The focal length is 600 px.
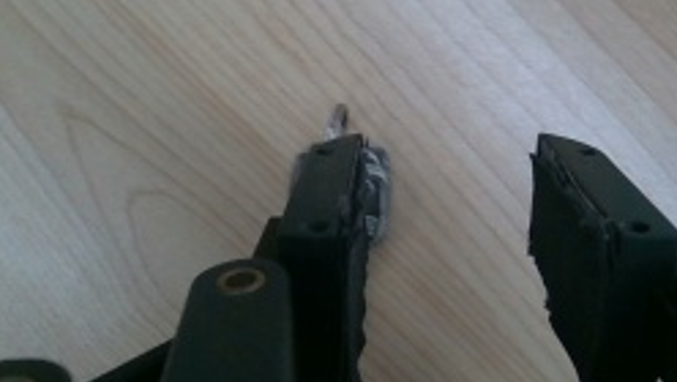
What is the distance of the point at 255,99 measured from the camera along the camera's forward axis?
0.16 m

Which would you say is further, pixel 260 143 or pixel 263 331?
pixel 260 143

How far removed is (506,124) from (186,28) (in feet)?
0.30

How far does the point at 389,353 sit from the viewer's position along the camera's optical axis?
162 mm

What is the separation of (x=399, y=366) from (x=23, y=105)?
125mm

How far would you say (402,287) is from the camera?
0.16 metres

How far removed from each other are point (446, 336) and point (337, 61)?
8.0cm

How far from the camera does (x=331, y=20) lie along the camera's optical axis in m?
0.16

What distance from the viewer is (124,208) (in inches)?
6.63

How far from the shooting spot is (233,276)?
7.5 centimetres

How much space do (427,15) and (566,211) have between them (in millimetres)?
90

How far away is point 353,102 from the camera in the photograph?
16.1 cm

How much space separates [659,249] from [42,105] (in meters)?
0.16

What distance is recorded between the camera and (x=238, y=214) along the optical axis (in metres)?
0.17

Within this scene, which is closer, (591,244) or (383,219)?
(591,244)

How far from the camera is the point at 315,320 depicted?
0.08 m

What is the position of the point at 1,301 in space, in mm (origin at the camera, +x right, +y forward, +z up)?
(-91, 173, -30)

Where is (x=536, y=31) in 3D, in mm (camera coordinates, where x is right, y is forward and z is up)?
(54, 155, 43)

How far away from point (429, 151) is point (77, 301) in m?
0.10

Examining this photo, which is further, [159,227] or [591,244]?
[159,227]

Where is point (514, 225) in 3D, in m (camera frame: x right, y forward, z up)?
(0.048, 0.157, -0.009)
